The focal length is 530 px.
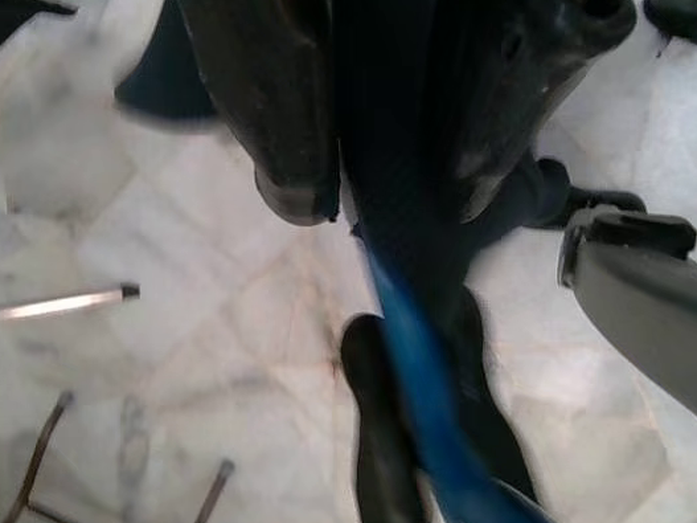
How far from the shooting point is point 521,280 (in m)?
0.816

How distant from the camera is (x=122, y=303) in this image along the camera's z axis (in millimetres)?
1027

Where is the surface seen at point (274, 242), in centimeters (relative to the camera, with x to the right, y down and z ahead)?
(-13.0, -3.2, 92.1)

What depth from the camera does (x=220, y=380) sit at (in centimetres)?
102.9

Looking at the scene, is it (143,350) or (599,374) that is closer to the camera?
(599,374)

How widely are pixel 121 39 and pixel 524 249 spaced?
0.750m

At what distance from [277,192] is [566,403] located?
0.870 m

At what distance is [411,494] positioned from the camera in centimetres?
9.6

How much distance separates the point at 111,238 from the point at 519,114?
1.037 meters

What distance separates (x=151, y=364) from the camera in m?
1.055

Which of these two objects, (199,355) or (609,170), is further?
(199,355)

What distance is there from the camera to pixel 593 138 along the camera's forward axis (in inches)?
28.79

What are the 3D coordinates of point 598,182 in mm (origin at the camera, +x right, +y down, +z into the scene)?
(350, -111, 746)

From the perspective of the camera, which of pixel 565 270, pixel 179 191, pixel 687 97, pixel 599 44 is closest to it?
pixel 599 44

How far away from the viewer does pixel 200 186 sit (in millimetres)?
922

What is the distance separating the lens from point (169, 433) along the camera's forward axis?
43.21 inches

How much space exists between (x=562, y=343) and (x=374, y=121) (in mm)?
824

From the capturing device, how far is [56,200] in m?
0.994

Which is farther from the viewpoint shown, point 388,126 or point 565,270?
point 565,270

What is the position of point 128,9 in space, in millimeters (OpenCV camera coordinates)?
(-368, -421, 868)

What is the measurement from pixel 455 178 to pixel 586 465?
0.937 m

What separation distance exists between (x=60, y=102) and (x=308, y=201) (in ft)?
3.398

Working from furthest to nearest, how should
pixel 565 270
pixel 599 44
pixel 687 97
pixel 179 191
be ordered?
pixel 179 191
pixel 687 97
pixel 565 270
pixel 599 44
